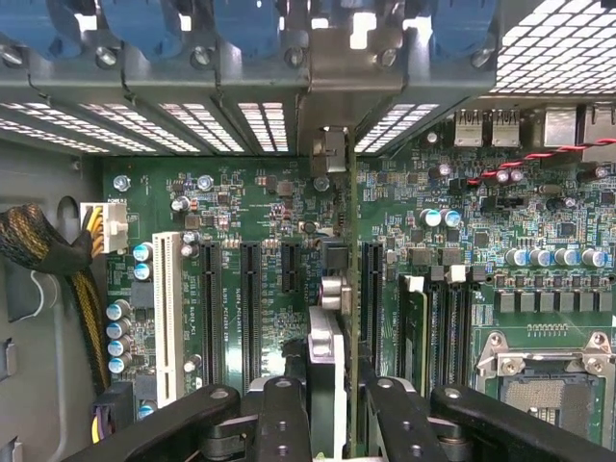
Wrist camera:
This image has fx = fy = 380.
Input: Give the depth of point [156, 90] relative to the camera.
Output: Its depth is about 87 mm.
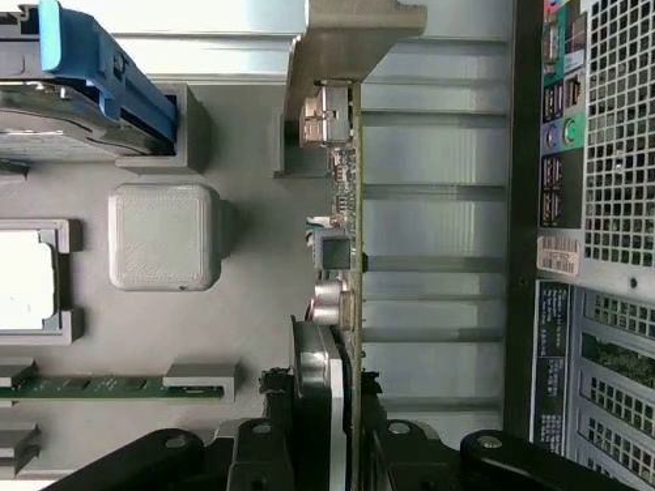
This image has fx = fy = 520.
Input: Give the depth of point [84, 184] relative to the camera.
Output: Its depth is about 264 mm.
